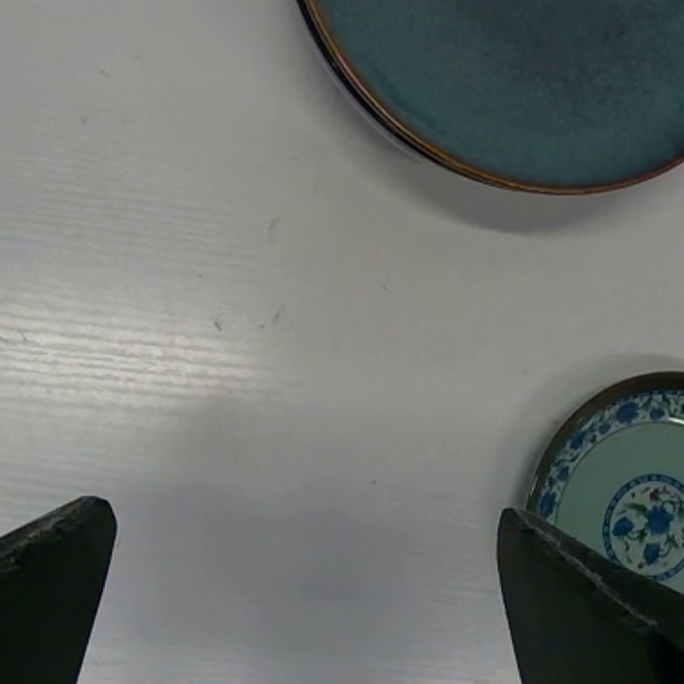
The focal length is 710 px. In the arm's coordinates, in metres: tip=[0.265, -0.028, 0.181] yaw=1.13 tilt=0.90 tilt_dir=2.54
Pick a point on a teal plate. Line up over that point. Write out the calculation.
Teal plate: at (547, 82)
Going straight down, the gripper lands at: (244, 478)
Offset right in the image ≈ 0.125 m
Offset up in the image ≈ 0.171 m
Image right, in the arm's axes = (cos(yaw), sin(yaw)) = (cos(1.13), sin(1.13)) = (0.427, 0.904)
Image up, in the arm's axes = (-sin(yaw), cos(yaw)) = (-0.904, 0.427)
Move = offset right · image right + offset up · image up = 0.125 · (0.427, 0.904) + 0.171 · (-0.904, 0.427) = (-0.101, 0.186) m
Goal = tip + move = (0.265, -0.028) + (-0.101, 0.186) = (0.164, 0.158) m
Distance to move = √((-0.101)² + 0.186²) = 0.212 m
Lined up before the move (within 0.02 m)? 0.212 ≥ 0.02, so no
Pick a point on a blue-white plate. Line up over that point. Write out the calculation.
Blue-white plate: at (670, 518)
Going straight down, the gripper lands at: (244, 478)
Offset right in the image ≈ 0.209 m
Offset up in the image ≈ -0.021 m
Image right, in the arm's axes = (cos(yaw), sin(yaw)) = (cos(1.13), sin(1.13)) = (0.427, 0.904)
Image up, in the arm's axes = (-sin(yaw), cos(yaw)) = (-0.904, 0.427)
Move = offset right · image right + offset up · image up = 0.209 · (0.427, 0.904) + (-0.021) · (-0.904, 0.427) = (0.108, 0.180) m
Goal = tip + move = (0.265, -0.028) + (0.108, 0.180) = (0.373, 0.152) m
Distance to move = √(0.108² + 0.180²) = 0.210 m
Lined up before the move (within 0.02 m)? 0.210 ≥ 0.02, so no
